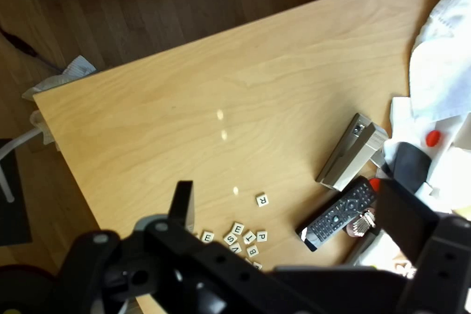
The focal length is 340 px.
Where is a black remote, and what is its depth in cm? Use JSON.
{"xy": [337, 213], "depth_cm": 61.2}
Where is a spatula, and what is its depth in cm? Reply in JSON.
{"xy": [411, 167], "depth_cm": 67.0}
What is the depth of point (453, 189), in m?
0.70
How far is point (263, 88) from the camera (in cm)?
53.9
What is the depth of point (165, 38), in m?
1.22
